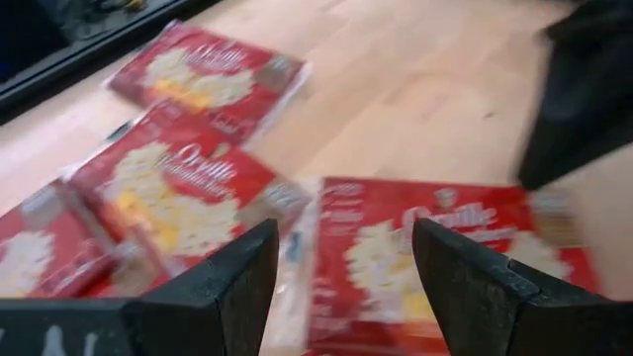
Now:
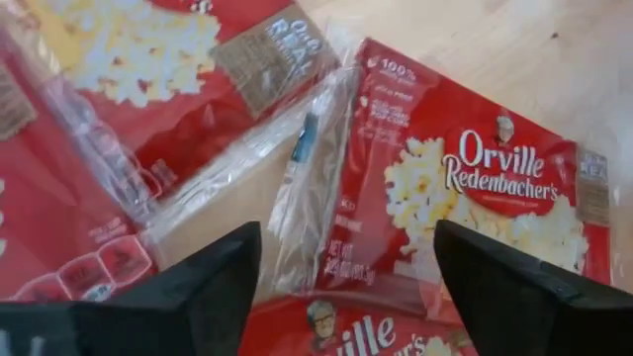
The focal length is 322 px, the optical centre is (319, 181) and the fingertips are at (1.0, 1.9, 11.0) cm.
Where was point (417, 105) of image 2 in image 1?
[366, 204]
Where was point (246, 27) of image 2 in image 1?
[252, 197]
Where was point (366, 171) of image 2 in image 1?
[333, 256]
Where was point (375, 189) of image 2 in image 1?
[340, 265]
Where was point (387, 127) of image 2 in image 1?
[344, 225]
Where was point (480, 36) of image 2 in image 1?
[420, 140]
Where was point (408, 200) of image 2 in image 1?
[367, 268]
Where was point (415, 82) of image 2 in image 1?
[363, 190]
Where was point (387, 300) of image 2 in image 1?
[359, 344]
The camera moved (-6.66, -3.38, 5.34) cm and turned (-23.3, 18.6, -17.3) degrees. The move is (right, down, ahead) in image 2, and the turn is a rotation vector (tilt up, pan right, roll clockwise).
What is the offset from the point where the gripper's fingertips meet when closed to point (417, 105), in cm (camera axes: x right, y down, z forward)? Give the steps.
Match in image 1: (366, 204)
Lens distortion: small
With the camera's turn undone = (366, 204) rotated by (23.3, -18.6, 17.3) degrees = (272, 67)
Parallax in x = 272 - 417 = -145 px
Pixels from centre = 272 - 319 = -47 px
Depth = (focal length · move right - pixels from centre · move ahead) / parallax = (322 · (-6.66) - (-47) · 5.34) / (-145) = (-2144.52 - (-250.98)) / (-145) = -1893.54 / (-145) = 13.1 cm
Right of the camera = (x - centre x) · depth / focal length = (417 - 319) · 13.1 / 322 = 4.0 cm
Down from the camera = (y - centre y) · depth / focal length = (105 - 181) · 13.1 / 322 = -3.1 cm
From the fingertips = (right, down, depth) - fingertips = (4.0, -3.1, 13.1) - (1.0, 1.9, 11.0) = (3.0, -5.0, 2.1) cm
Between the fingers? no
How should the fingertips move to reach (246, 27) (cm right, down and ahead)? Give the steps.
Match in image 1: (252, 197)
Lens distortion: small
With the camera's turn undone = (252, 197) rotated by (23.3, -18.6, 17.3) degrees = (139, 9)
Parallax in x = 139 - 246 = -107 px
Pixels from centre = 139 - 319 = -180 px
Depth = (focal length · move right - pixels from centre · move ahead) / parallax = (322 · (-6.66) - (-180) · 5.34) / (-107) = (-2144.52 - (-961.2)) / (-107) = -1183.32 / (-107) = 11.1 cm
Right of the camera = (x - centre x) · depth / focal length = (246 - 319) · 11.1 / 322 = -2.5 cm
Down from the camera = (y - centre y) · depth / focal length = (27 - 181) · 11.1 / 322 = -5.3 cm
From the fingertips = (right, down, depth) - fingertips = (-2.5, -5.3, 11.1) - (1.0, 1.9, 11.0) = (-3.5, -7.2, 0.1) cm
Between the fingers? no
